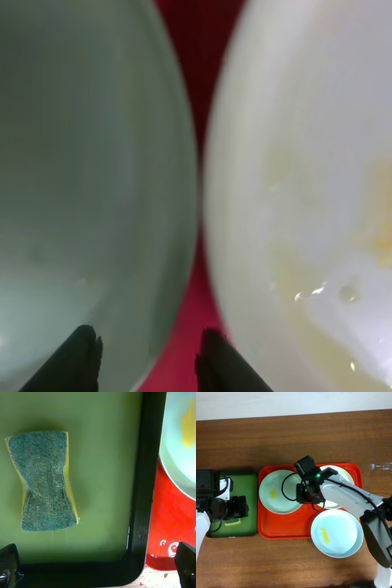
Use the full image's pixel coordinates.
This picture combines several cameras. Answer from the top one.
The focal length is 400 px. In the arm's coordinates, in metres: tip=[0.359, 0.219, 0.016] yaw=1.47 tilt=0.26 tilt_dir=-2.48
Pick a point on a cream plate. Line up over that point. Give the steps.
Cream plate: at (344, 167)
Where the gripper would land: (159, 300)
Offset right in the picture ~ 0.047 m
Offset up in the picture ~ 0.041 m
Picture right, in the arm's axes = (cos(yaw), sin(yaw)) = (cos(1.47), sin(1.47)) = (0.101, 0.995)
Picture up, in the arm's axes = (-sin(yaw), cos(yaw)) = (-0.995, 0.101)
Move = offset right * picture right + offset up * picture up = 0.047 * (0.101, 0.995) + 0.041 * (-0.995, 0.101) = (-0.036, 0.051) m
Goal = tip + move = (0.359, 0.219) + (-0.036, 0.051) = (0.323, 0.270) m
Distance to move = sqrt((-0.036)**2 + 0.051**2) = 0.062 m
Lined up already (within 0.02 m)? 0.062 >= 0.02, so no
